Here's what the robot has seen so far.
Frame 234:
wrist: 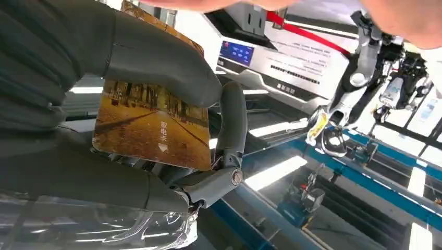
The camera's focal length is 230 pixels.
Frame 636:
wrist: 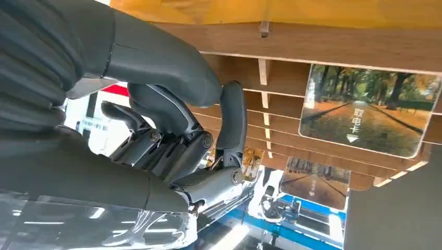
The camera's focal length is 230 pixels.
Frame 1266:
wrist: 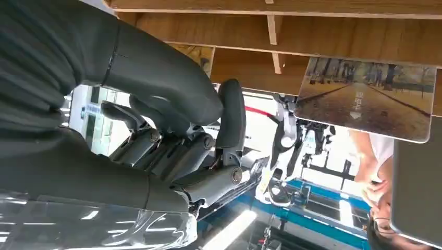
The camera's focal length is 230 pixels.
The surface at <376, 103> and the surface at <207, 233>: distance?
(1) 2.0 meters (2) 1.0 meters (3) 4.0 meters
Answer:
(3) 4.0 meters
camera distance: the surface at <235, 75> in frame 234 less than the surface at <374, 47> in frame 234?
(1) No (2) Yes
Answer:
(1) No
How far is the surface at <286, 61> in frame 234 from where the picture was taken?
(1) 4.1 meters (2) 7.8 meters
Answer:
(2) 7.8 meters
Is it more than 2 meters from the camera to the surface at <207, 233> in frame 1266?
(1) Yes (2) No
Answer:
(1) Yes
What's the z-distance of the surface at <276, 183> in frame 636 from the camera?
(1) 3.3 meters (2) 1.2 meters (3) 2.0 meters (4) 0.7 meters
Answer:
(3) 2.0 meters
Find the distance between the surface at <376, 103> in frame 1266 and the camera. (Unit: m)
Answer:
0.1 meters.
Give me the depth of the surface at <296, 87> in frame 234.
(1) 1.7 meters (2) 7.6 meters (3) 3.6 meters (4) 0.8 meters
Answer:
(2) 7.6 meters
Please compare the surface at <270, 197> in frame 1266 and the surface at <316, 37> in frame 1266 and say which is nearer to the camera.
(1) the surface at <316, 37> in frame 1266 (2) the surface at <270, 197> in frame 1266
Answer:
(1) the surface at <316, 37> in frame 1266
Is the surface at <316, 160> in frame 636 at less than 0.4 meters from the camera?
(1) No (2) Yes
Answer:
(2) Yes
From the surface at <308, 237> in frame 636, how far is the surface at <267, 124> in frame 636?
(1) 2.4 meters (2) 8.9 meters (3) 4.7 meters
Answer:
(3) 4.7 meters
